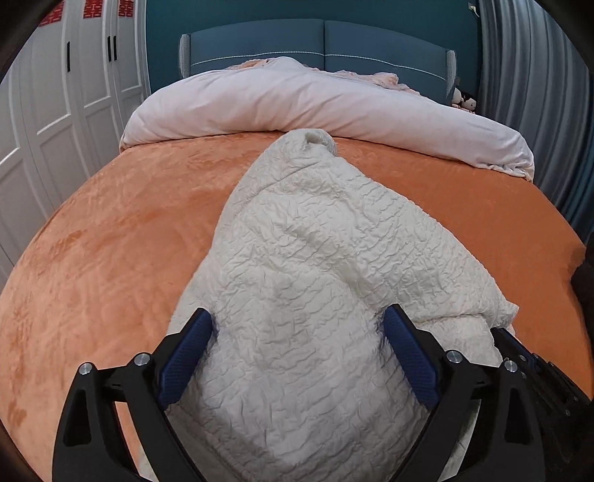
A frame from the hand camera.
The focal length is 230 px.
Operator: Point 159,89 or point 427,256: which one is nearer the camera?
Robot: Point 427,256
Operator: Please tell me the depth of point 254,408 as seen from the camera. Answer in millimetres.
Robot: 87mm
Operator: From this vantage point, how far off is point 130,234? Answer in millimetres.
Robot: 287mm
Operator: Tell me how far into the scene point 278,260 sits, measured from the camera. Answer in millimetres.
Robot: 127mm
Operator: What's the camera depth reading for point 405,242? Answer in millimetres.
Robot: 124mm
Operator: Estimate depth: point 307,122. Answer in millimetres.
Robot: 568mm
